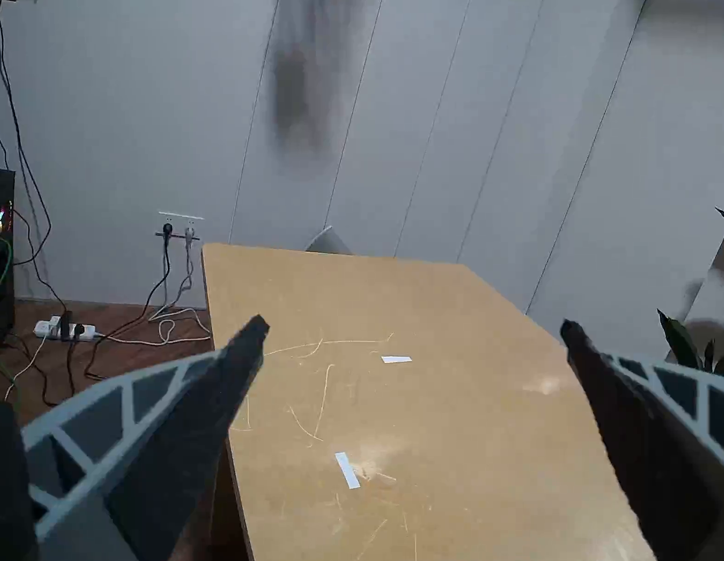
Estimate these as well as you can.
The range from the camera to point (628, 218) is 171 cm.
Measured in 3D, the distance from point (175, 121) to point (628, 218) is 185 cm.
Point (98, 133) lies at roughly 158 cm from the camera.
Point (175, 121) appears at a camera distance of 165 cm.
